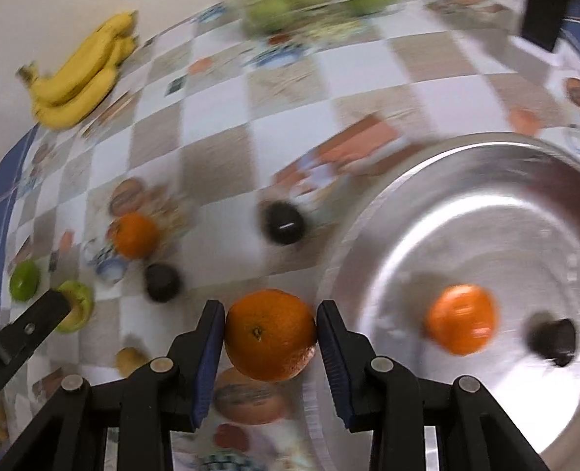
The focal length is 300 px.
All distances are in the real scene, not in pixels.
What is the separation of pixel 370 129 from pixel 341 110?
0.028 metres

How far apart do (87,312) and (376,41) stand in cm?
35.1

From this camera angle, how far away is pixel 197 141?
0.788ft

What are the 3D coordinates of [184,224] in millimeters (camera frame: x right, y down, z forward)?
(-81, -8, 221)

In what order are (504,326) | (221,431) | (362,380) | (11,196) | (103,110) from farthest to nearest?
(11,196)
(103,110)
(221,431)
(504,326)
(362,380)

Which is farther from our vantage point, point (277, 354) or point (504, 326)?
point (504, 326)

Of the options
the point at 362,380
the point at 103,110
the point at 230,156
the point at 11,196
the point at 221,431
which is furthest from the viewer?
the point at 11,196

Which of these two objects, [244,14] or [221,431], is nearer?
[221,431]

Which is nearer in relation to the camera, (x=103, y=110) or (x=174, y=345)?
(x=174, y=345)

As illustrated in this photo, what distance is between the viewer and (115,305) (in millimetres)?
220

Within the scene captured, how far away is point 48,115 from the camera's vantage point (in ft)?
1.041

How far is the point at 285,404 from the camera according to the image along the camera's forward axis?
0.161 metres

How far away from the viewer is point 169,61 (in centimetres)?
30.5

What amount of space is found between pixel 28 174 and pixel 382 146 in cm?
53.1

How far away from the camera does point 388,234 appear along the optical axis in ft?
0.520

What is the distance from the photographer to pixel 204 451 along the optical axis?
161 mm

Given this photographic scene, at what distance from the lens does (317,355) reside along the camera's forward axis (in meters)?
0.137

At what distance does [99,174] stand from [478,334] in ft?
1.166

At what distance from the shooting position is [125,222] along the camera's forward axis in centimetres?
20.1

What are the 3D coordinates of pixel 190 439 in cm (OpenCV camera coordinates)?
(-6.6, 14.4, 16.7)

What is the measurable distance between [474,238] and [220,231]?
0.169 meters

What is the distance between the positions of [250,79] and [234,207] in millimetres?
127

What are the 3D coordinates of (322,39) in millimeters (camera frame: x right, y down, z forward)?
(33, -183, 237)
